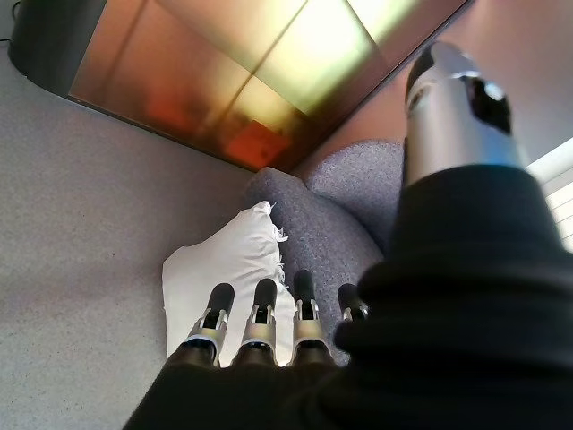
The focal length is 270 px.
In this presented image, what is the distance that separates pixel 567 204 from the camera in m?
1.416

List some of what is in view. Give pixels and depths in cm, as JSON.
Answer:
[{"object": "cushion", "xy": [229, 268], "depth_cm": 64.6}]

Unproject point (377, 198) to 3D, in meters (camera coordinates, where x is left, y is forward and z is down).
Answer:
(-0.371, 1.105, -0.091)

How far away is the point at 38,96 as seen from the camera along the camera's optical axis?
853 mm

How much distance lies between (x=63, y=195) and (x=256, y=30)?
33.58 inches

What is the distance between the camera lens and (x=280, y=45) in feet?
3.595

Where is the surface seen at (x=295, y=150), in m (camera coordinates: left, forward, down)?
(-0.064, 1.608, -0.417)

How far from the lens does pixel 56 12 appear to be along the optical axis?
30.60 inches

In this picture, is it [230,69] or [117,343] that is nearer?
[117,343]

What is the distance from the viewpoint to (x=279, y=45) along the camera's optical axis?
3.591 feet

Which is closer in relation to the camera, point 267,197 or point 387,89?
point 267,197

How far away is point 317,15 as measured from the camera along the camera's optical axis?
1.057 meters

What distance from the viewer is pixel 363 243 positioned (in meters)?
1.027

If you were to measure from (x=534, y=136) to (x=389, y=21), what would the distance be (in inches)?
29.02

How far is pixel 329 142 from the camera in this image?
63.40 inches

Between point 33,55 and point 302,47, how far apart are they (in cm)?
92.5

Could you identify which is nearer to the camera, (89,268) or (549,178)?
(89,268)

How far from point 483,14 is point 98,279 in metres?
1.639
